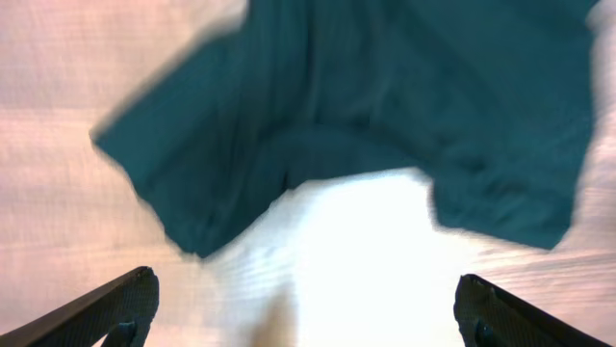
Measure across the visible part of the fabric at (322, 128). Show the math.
Real size ~ 49.8 cm
Edge pixels: (109, 128), (592, 128)
Apparent size = 592 - 109 = 483 px
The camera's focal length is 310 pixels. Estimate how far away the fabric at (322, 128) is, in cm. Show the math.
Depth = focal length * real size / apparent size = 310 * 49.8 / 483 = 32.0 cm
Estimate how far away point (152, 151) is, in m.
0.329
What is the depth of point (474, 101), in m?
0.306
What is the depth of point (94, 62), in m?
0.317
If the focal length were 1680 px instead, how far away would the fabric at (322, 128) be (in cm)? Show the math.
Depth = focal length * real size / apparent size = 1680 * 49.8 / 483 = 173.2 cm
